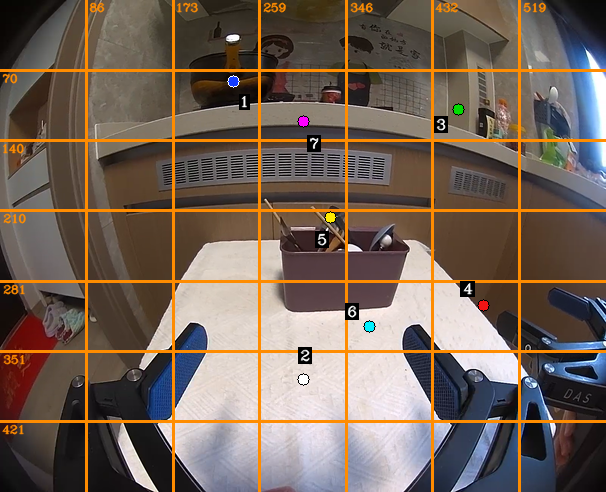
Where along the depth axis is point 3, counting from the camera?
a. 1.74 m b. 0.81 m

b. 0.81 m

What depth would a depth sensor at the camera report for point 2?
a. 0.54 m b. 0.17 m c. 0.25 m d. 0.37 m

c. 0.25 m

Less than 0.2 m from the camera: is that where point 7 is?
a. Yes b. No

b. No

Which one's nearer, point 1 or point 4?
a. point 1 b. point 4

a. point 1

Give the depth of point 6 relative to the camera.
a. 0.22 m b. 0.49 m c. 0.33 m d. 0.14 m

c. 0.33 m

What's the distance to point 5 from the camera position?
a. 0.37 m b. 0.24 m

a. 0.37 m

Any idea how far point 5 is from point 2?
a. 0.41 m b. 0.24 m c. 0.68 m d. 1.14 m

b. 0.24 m

